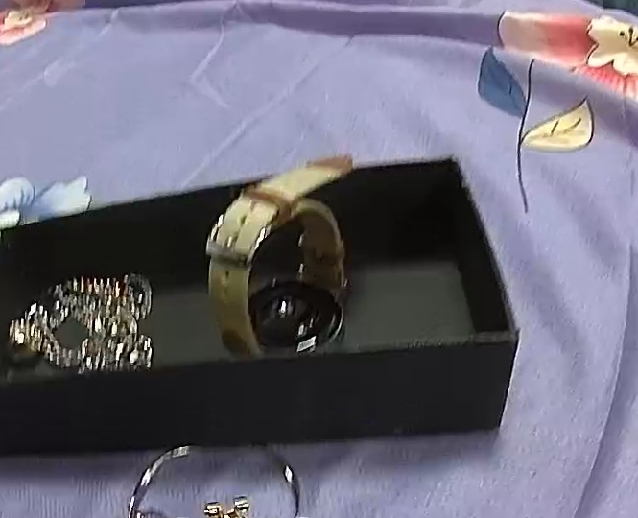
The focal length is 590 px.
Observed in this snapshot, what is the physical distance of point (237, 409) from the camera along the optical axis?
6.61 inches

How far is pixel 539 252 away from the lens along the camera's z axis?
0.226 metres

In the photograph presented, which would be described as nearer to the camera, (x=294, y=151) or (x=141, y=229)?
(x=141, y=229)

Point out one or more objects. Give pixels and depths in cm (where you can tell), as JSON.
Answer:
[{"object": "sparkly chain", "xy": [86, 327]}, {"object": "beige-strapped watch", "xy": [278, 284], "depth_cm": 22.8}, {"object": "open black box", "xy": [240, 409], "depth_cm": 16.8}]

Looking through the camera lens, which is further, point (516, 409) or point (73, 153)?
point (73, 153)

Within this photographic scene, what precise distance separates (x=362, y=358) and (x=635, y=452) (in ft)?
0.293

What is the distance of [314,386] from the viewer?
0.529 ft

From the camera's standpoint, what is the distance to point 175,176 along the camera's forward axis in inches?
12.30

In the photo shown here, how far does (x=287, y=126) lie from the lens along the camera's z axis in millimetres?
334

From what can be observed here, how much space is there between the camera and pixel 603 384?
176mm

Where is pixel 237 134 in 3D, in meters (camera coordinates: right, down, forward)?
(-0.045, -0.073, 0.335)

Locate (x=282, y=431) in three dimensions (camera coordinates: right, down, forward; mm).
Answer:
(-11, 53, 175)

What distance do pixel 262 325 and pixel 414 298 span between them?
59 mm

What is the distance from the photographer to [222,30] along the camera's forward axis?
0.458 meters

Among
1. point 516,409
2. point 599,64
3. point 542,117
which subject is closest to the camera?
point 516,409

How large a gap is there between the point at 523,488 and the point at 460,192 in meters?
0.105

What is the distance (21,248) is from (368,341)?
0.155 meters

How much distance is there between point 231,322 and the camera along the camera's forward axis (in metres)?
0.187
